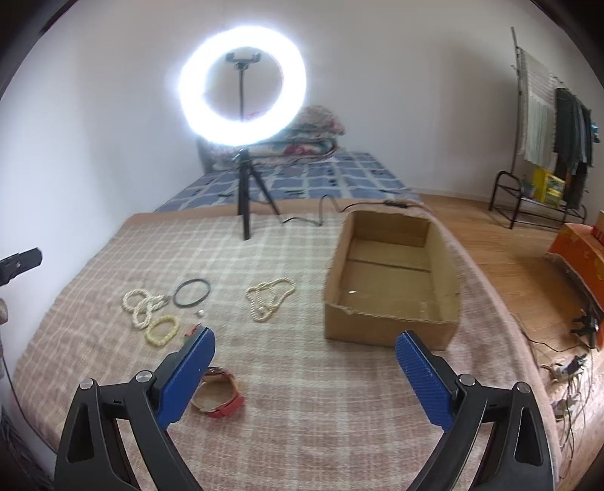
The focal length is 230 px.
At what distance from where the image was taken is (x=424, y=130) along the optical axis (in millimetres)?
1378

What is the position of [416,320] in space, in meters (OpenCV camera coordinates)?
(0.114, 0.059, 0.212)

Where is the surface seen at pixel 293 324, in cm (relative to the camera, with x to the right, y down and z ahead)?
(-1.4, 8.2, 30.3)

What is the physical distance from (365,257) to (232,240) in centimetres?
28.6

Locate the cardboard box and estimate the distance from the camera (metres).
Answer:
(389,332), 0.237 metres

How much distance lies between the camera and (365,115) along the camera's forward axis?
4.517 feet

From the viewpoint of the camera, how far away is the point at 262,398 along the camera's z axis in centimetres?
21.9

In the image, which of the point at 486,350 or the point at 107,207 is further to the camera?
the point at 107,207

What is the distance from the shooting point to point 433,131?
1368mm

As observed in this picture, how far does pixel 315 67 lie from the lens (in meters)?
1.18

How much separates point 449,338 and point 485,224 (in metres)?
1.54

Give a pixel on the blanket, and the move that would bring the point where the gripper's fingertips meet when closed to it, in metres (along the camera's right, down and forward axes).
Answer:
(302,416), offset (-0.002, 0.120, 0.071)

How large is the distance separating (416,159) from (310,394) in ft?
6.00

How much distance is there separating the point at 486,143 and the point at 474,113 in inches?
11.50

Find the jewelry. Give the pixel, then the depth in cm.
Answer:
(270, 298), 34.4 cm

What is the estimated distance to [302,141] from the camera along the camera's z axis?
3.651 feet

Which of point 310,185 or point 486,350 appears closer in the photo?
point 486,350

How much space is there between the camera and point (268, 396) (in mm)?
221

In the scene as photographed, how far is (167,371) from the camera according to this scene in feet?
0.22

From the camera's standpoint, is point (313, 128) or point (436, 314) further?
point (313, 128)
